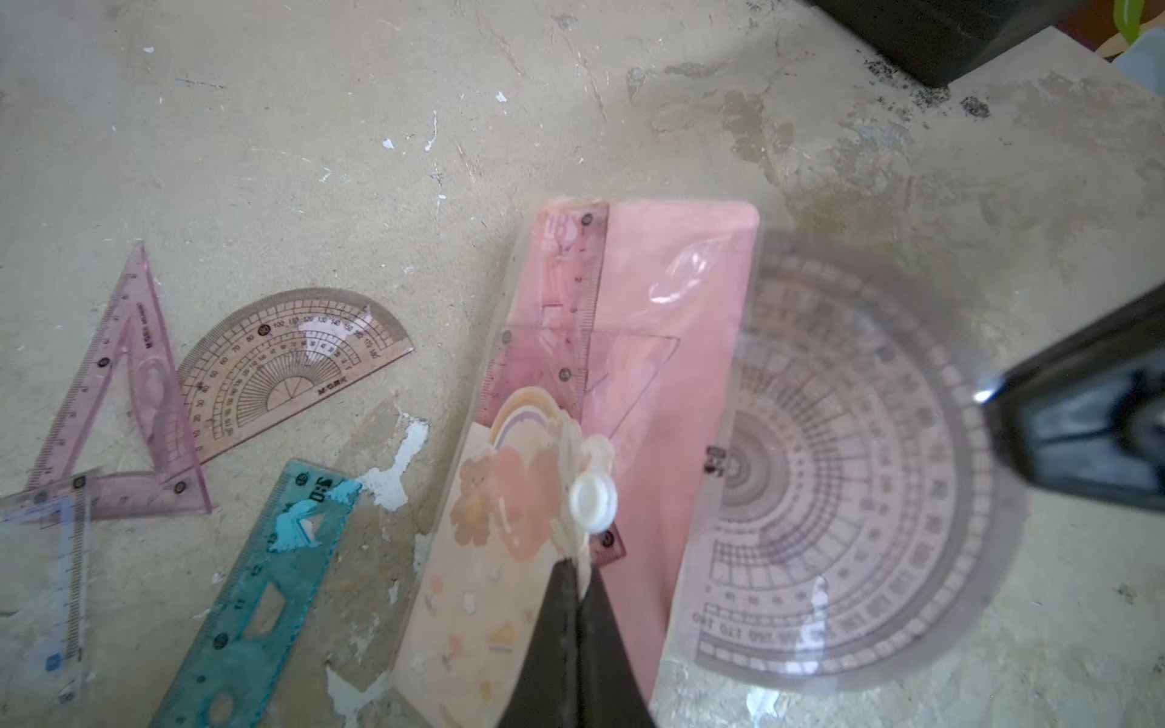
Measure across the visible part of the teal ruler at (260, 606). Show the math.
Actual size ≈ 3.1 cm
Edge pixels: (223, 587), (301, 628)
Size in pixels = √((301 - 223)² + (628 - 587)²) = 88 px
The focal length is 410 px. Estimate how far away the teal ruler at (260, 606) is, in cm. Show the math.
Distance from the camera = focal length · actual size / size in pixels = 410 · 3.1 / 88 = 14.4 cm
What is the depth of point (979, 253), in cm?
21.8
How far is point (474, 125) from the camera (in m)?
0.233
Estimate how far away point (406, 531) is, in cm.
14.9
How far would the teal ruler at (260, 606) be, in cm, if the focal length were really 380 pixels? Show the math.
Distance from the camera = focal length · actual size / size in pixels = 380 · 3.1 / 88 = 13.4 cm
